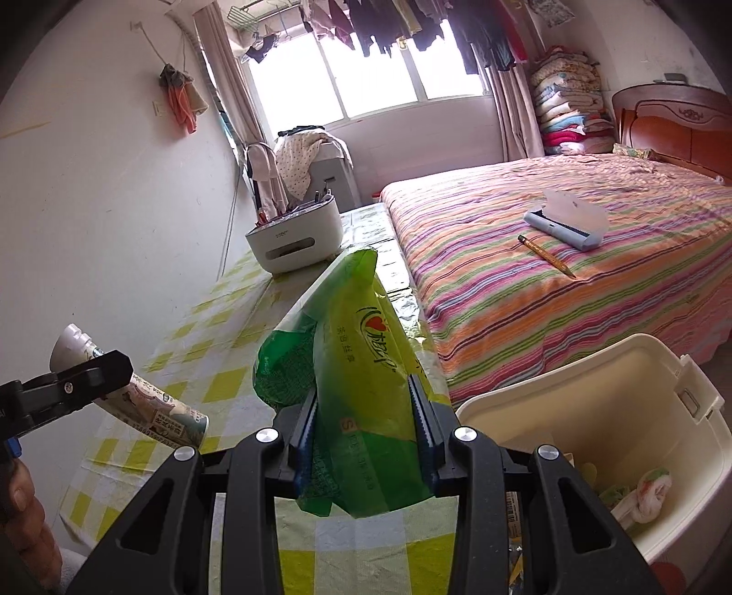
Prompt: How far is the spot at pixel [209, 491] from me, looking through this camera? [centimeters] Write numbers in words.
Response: Six centimetres

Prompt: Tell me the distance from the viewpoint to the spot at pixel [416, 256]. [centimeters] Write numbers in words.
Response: Fifty-one centimetres

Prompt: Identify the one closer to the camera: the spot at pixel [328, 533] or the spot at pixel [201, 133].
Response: The spot at pixel [328, 533]

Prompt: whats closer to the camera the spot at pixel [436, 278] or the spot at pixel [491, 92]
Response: The spot at pixel [436, 278]

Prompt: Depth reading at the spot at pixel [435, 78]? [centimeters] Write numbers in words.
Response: Two hundred one centimetres

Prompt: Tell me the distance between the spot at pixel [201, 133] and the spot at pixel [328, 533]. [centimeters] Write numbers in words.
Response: One hundred sixty-eight centimetres

